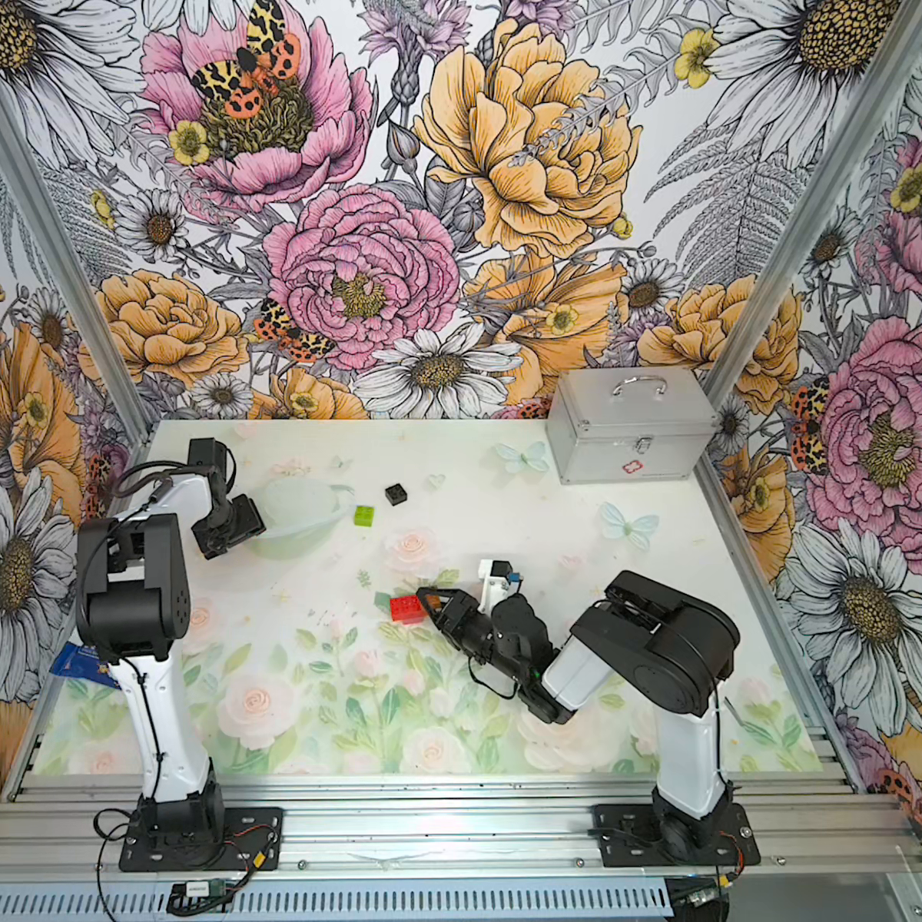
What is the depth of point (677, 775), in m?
0.627
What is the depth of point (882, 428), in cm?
80.3
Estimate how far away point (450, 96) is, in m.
0.812
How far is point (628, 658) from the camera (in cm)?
54.4
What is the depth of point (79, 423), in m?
1.044
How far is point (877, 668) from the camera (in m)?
0.821
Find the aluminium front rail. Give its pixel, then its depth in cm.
(2, 831), 82.8 cm
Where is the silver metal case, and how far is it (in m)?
(628, 425), 1.063 m
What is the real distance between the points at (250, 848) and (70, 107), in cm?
102.7
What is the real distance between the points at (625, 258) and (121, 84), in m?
0.805
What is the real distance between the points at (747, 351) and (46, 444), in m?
1.249
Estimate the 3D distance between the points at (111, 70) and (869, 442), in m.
1.165
